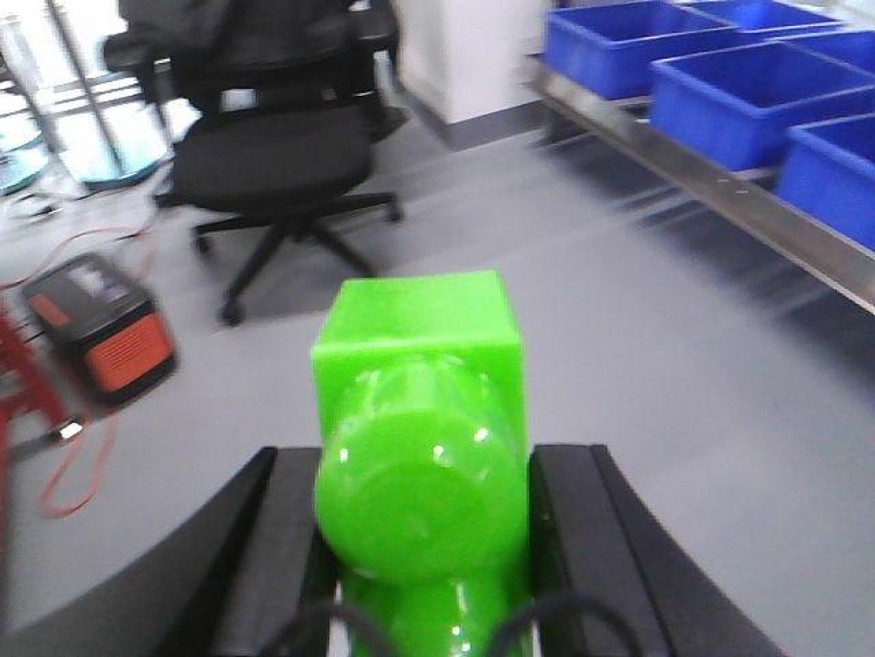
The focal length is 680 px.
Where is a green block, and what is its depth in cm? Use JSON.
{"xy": [419, 364], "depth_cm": 10.2}
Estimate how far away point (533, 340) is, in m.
1.67
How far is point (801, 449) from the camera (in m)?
1.38
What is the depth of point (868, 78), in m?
1.64
